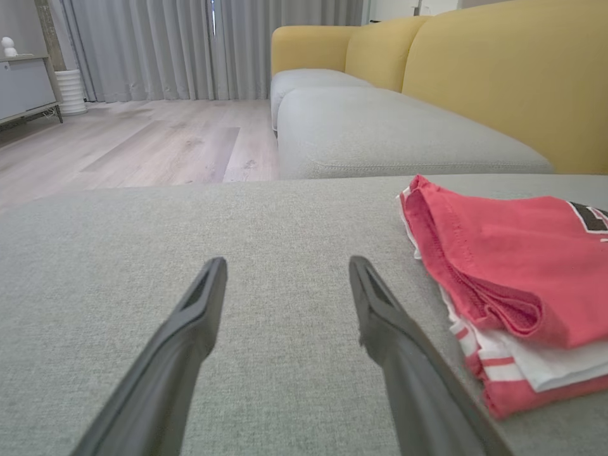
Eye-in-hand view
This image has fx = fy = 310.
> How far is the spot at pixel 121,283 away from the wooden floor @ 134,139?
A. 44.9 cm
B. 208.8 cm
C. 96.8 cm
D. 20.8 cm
B
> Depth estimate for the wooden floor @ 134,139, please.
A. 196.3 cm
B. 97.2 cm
A
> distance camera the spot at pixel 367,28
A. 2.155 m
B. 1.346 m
A
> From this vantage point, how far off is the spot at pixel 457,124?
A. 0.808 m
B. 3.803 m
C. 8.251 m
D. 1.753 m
A
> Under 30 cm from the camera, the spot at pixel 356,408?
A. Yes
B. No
A
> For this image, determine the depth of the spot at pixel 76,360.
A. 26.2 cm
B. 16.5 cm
B
